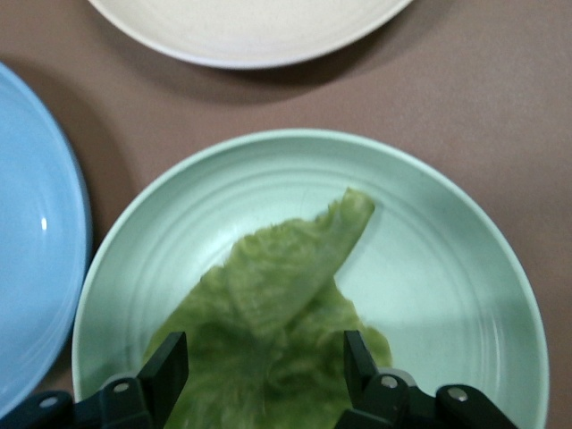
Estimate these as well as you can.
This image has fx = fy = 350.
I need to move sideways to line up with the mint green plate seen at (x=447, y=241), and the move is 0.080 metres to the right.
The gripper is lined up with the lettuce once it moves 0.002 metres to the right and 0.012 metres up.
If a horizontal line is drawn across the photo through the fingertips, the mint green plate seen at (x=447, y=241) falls above it.
